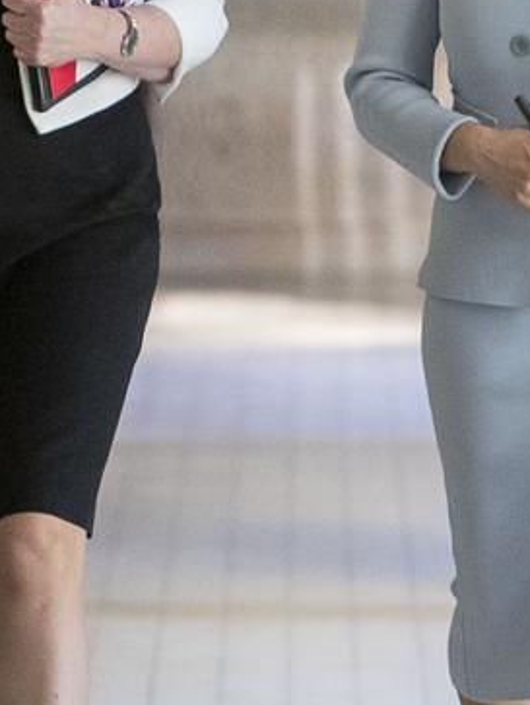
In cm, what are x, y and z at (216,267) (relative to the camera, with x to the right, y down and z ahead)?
(-16, -29, 2058)

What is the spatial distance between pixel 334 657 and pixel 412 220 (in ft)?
31.9

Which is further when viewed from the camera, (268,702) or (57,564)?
(268,702)

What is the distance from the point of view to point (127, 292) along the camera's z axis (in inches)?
283

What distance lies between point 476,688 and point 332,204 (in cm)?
1339

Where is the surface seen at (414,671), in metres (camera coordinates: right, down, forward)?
(0.26, 0.56, 10.76)

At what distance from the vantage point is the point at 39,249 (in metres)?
7.13

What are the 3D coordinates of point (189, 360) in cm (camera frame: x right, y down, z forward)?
(-22, 2, 1744)

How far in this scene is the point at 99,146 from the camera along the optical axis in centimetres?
720

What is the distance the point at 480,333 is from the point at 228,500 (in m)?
6.55

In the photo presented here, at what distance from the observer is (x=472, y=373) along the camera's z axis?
23.6 feet

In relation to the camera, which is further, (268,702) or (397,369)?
(397,369)

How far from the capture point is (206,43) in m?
7.30

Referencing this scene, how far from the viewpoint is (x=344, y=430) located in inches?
605

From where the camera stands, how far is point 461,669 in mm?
7344

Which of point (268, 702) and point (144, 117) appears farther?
point (268, 702)

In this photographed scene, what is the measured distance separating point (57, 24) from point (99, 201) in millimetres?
360

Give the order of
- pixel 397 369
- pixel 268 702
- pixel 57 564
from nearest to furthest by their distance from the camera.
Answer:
pixel 57 564
pixel 268 702
pixel 397 369

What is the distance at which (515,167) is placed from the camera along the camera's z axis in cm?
692

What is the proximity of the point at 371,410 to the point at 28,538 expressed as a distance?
890cm

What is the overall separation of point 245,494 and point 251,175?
22.6 feet

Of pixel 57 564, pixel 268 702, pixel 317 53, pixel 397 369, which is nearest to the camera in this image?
pixel 57 564

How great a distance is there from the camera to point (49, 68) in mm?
7005
